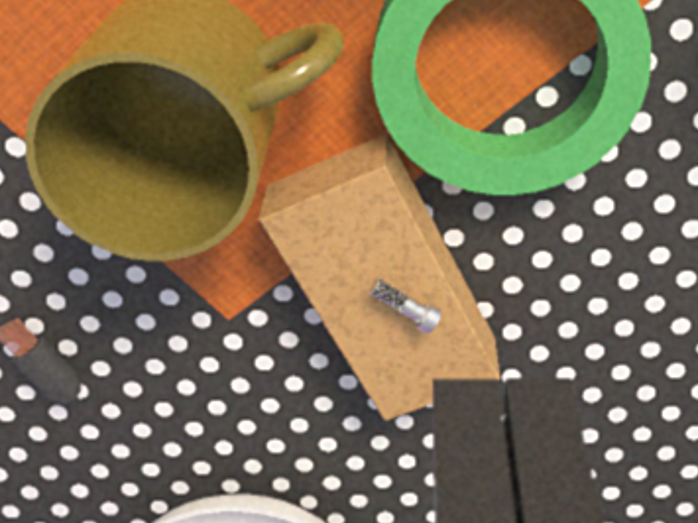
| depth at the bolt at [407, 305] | 16.3 in |
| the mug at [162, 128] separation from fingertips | 12.8 in |
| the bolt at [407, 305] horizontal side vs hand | left |
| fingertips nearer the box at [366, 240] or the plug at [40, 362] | the box |
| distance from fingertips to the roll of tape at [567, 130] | 11.6 in |
